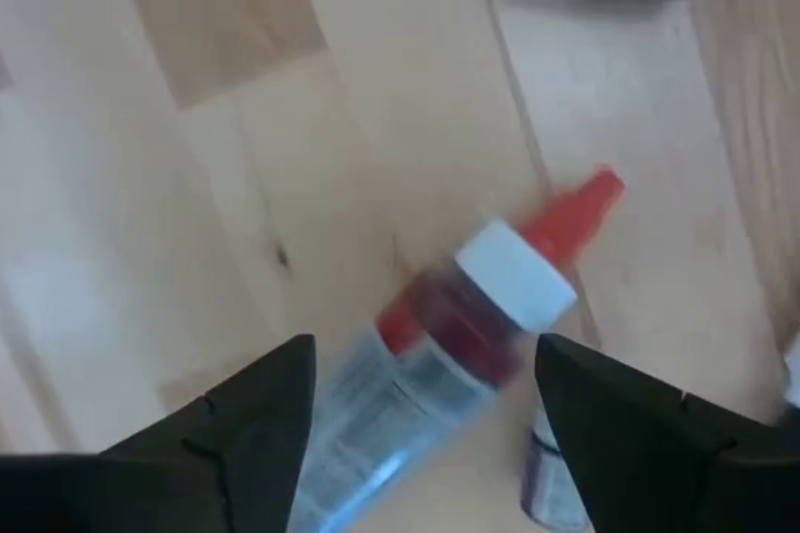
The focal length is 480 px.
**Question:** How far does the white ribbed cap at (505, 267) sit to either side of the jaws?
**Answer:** 1.7 cm right.

